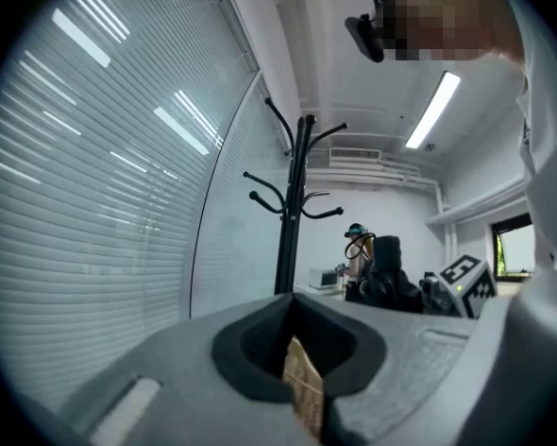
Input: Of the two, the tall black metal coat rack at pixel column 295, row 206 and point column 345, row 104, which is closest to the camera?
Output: I'd say the tall black metal coat rack at pixel column 295, row 206.
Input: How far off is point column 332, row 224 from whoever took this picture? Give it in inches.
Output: Approximately 116.5in.
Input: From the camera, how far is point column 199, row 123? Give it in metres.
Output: It's roughly 0.470m from the lens.
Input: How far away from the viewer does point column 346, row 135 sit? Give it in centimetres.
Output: It's about 238.4cm away.
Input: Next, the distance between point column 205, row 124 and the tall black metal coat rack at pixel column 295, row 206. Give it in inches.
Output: Roughly 20.6in.
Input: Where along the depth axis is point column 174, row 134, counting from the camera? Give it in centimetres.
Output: About 38.4cm from the camera.
